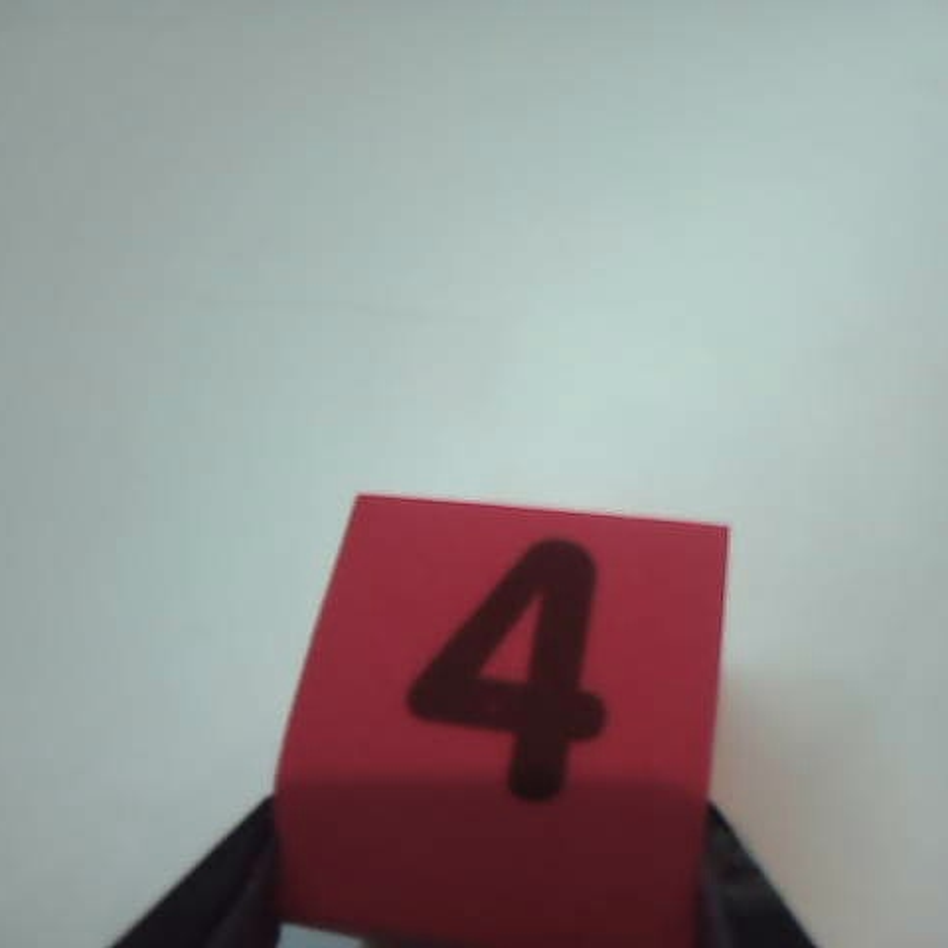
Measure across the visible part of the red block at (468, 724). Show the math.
Real span: about 4.6 cm
Edges: (293, 709), (710, 745)
Span in pixels = sqrt((710 - 293)^2 + (745 - 709)^2) = 419 px
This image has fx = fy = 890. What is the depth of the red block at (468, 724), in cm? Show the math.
Depth = focal length * real span / span in pixels = 890 * 4.6 / 419 = 9.8 cm
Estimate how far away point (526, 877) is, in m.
0.091
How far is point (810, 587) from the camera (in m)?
0.160
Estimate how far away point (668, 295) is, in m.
0.196
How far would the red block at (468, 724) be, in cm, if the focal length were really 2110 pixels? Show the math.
Depth = focal length * real span / span in pixels = 2110 * 4.6 / 419 = 23.2 cm
